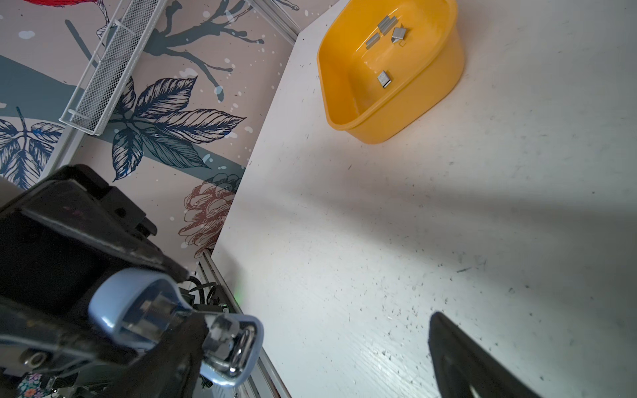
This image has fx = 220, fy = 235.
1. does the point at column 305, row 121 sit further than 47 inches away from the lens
no
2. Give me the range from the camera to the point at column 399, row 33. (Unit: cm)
32.8 centimeters
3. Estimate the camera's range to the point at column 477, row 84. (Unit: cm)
22.8 centimeters
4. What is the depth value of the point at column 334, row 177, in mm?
348 millimeters
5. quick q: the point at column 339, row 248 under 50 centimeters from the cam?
yes
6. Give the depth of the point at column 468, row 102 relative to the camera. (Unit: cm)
22.9 centimeters
